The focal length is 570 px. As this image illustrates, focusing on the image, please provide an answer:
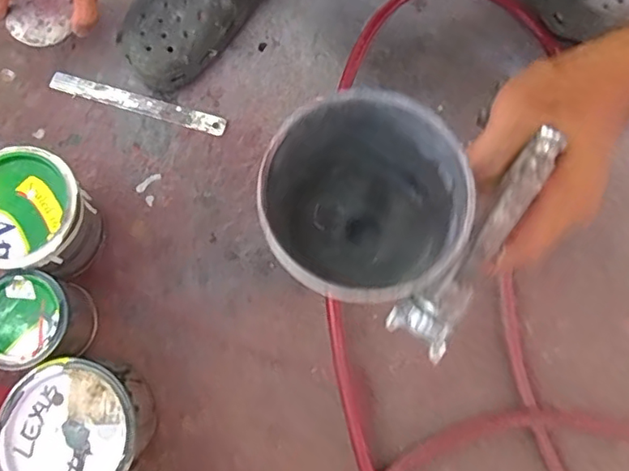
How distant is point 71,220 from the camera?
44.3cm

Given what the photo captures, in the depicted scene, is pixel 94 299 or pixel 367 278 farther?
pixel 94 299

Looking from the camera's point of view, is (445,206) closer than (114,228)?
Yes

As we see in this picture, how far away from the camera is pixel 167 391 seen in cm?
53.2

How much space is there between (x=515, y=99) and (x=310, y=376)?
32.6 centimetres

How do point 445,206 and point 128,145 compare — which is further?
point 128,145

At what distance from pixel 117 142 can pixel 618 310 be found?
51.5cm

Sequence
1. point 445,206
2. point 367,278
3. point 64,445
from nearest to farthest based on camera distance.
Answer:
point 445,206 < point 367,278 < point 64,445

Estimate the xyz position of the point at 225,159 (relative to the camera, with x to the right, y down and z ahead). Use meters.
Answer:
(-0.094, -0.081, 0.576)

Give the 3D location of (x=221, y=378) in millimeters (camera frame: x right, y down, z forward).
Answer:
(-89, 126, 538)

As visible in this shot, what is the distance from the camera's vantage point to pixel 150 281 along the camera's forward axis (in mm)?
547

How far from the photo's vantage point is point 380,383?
1.818 ft

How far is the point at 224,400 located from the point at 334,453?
0.343 ft

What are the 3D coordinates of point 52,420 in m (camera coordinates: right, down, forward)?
(-0.195, 0.134, 0.424)

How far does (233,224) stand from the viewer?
55.9 cm

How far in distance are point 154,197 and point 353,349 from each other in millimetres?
241

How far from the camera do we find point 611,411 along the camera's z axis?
0.57 meters

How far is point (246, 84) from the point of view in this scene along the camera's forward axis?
0.59 metres

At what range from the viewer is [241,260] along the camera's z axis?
1.820 ft

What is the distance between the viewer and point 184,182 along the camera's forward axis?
1.869ft

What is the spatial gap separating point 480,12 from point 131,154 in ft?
1.39

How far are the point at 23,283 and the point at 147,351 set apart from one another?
0.14 m

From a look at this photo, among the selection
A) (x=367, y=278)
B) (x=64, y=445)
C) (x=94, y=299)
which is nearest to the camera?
(x=367, y=278)
